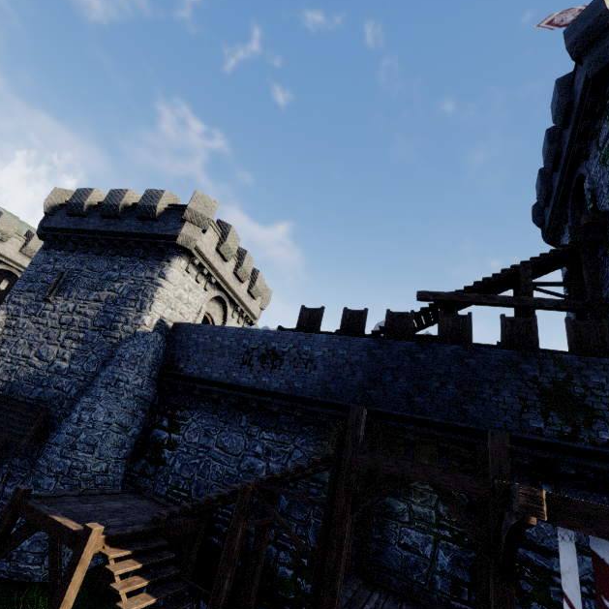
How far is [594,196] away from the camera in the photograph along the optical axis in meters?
12.1

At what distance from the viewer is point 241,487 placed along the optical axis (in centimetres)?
808

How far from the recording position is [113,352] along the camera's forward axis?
14.0 metres

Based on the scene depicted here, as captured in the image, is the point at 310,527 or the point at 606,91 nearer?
the point at 310,527

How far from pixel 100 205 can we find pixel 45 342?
26.9 feet

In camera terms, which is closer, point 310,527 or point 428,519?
point 428,519

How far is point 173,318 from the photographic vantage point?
1602 cm

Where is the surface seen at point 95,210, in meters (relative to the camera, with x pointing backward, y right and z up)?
(-18.16, -12.24, 5.51)

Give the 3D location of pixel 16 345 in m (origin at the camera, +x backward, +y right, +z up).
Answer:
(-15.40, -14.24, -2.01)

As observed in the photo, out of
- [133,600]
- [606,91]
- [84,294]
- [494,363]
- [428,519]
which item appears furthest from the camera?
[84,294]

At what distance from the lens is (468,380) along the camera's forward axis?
9.88 meters

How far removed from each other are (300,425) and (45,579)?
9.53 m

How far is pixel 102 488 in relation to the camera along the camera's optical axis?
11.9 m

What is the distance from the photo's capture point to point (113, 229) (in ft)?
55.9

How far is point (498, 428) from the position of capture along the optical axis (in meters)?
9.03

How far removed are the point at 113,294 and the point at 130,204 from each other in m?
5.66

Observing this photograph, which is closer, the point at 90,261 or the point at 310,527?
the point at 310,527

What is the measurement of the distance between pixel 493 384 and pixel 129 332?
48.5 ft

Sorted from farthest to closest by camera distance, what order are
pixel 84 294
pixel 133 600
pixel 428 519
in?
pixel 84 294 → pixel 428 519 → pixel 133 600

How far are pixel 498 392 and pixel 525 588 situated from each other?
15.5 feet

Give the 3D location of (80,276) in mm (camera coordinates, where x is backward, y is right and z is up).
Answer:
(-16661, -12000, 1512)

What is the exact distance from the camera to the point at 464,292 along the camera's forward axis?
12.8 m

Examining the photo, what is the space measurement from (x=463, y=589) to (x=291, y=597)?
4.91 m
